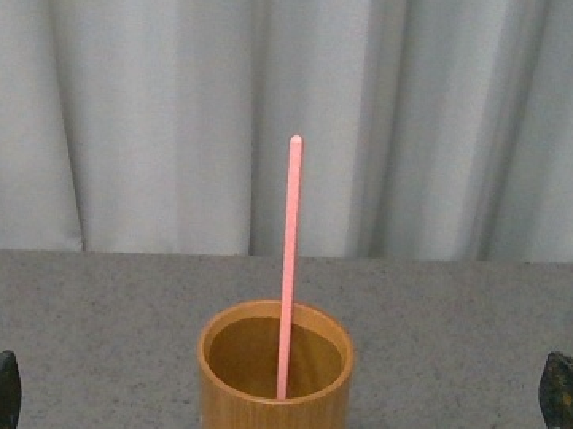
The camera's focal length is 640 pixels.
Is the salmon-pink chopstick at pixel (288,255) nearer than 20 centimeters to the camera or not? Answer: No
